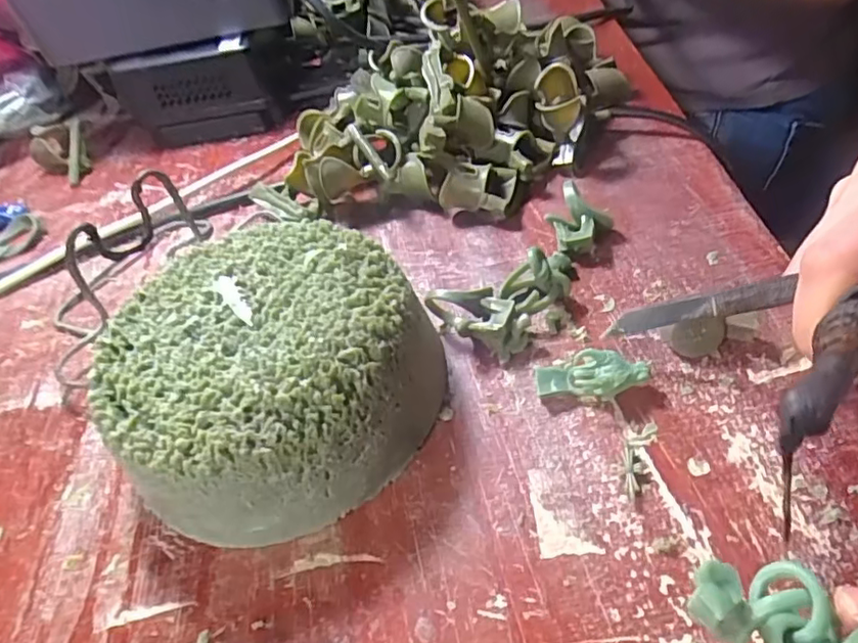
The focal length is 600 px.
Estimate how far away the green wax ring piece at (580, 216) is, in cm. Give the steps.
Edge pixels: (563, 182), (612, 231)
Real size ≈ 3.0 cm
Size in the image = sqrt((612 - 563)^2 + (231 - 182)^2) = 69 px
Depth = focal length * real size / size in the image = 600 * 3.0 / 69 = 26.1 cm
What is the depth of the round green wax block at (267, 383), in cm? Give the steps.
Edge pixels: (124, 474), (415, 290)
Real size ≈ 11.7 cm
Size in the image = sqrt((415 - 124)^2 + (474 - 290)^2) = 344 px
Depth = focal length * real size / size in the image = 600 * 11.7 / 344 = 20.4 cm
